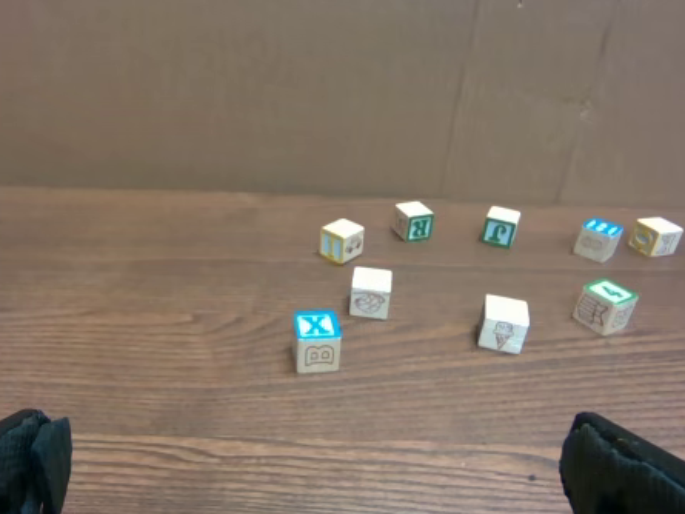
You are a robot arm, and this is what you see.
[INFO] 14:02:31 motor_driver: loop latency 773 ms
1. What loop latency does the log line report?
773 ms
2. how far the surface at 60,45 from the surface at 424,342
~50.9 centimetres
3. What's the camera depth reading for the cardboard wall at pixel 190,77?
~56.0 centimetres
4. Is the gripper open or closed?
Open
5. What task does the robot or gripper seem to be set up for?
Picking up or sorting toy blocks
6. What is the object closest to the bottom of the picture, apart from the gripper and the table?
It is a pale wooden letter block with a blue-edged top.
